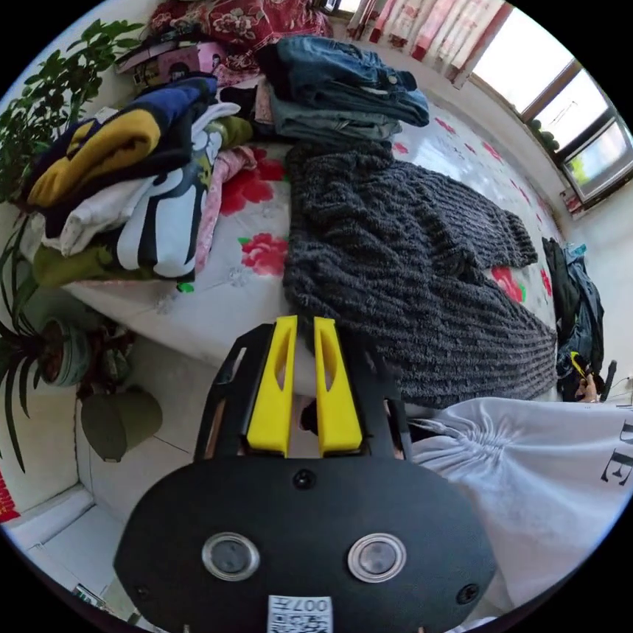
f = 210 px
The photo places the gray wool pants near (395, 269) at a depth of 32 cm.
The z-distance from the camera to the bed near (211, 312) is 27 cm.
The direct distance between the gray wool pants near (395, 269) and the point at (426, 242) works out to 12 cm.
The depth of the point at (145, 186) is 16 cm.
